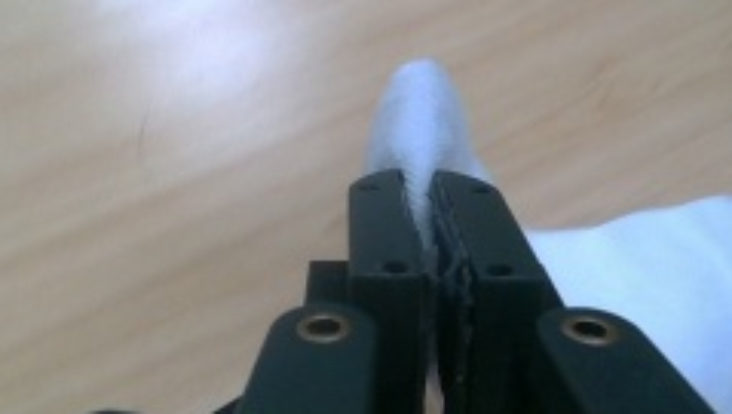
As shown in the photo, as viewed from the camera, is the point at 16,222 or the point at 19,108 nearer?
the point at 16,222

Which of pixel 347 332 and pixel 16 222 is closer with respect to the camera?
pixel 347 332

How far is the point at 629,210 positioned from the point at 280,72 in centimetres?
15.0

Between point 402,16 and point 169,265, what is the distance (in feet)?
0.512

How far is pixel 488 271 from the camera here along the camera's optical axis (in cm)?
8.5

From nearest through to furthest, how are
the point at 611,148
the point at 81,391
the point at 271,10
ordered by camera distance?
the point at 81,391 < the point at 611,148 < the point at 271,10

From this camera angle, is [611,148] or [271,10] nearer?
[611,148]

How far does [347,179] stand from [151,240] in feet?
0.239

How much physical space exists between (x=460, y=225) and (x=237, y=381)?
12.6cm

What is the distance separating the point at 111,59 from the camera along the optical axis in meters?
0.290

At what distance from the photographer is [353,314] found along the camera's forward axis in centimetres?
7.9

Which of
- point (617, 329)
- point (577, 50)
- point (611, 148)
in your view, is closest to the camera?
point (617, 329)

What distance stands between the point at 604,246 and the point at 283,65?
0.151 meters

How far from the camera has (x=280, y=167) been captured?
0.251m

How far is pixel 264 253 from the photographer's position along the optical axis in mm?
227

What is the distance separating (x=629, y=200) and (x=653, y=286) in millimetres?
38

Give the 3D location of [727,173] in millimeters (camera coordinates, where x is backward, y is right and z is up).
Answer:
(-245, 134, 12)

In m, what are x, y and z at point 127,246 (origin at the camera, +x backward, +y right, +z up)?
(-0.230, -0.082, -0.014)

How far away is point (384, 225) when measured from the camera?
0.315 feet

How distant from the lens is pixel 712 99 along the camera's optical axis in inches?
10.61

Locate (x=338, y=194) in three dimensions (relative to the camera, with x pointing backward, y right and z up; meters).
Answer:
(-0.242, -0.010, 0.004)

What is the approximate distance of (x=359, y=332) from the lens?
0.076 m

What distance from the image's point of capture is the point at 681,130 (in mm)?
259
